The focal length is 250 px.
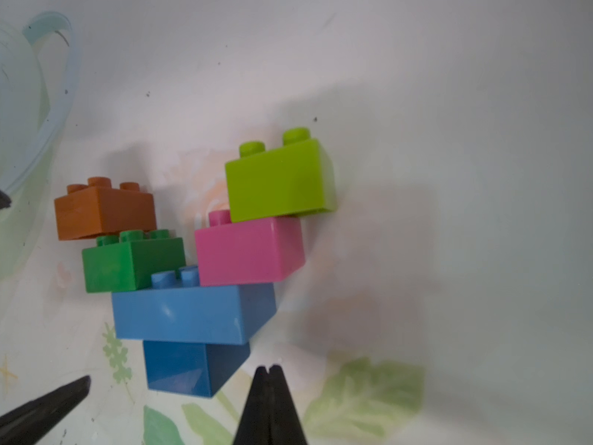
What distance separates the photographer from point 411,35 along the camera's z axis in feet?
0.332

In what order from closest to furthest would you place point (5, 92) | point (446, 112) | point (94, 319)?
point (446, 112) → point (94, 319) → point (5, 92)

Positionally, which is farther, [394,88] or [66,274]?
[66,274]

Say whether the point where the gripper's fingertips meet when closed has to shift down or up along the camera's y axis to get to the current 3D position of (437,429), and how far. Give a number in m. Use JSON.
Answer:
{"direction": "down", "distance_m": 0.021}

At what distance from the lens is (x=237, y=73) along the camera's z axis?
12.0 centimetres

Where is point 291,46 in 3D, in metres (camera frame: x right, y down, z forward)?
(-0.003, -0.072, 0.113)

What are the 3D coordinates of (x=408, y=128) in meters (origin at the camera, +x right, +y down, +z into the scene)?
(0.042, -0.033, 0.102)

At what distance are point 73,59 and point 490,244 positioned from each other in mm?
246

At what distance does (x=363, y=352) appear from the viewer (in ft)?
0.353

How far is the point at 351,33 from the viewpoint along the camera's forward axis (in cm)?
10.7

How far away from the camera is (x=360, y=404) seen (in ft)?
0.355

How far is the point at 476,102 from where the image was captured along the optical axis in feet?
0.317

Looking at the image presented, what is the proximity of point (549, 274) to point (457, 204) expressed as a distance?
0.034 m

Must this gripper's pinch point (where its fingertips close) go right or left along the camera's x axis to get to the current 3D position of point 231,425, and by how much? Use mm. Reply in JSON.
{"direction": "left", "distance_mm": 24}

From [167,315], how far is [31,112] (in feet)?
0.633

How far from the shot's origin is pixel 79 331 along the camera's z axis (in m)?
0.156

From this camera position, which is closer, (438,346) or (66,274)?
(438,346)

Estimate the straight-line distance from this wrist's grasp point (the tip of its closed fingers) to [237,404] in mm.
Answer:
51

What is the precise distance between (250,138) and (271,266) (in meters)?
0.063

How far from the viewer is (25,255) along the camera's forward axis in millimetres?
172

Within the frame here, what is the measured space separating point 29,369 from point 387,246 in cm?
28.2

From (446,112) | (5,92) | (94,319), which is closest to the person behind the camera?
(446,112)

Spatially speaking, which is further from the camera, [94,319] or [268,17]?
[94,319]

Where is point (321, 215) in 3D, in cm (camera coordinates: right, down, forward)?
(1.0, -0.3, 11.1)

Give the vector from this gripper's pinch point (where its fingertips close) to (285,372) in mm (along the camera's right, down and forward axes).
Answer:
(5, 13, 24)

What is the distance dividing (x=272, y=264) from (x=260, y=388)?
3.7cm

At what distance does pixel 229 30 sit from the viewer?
0.397ft
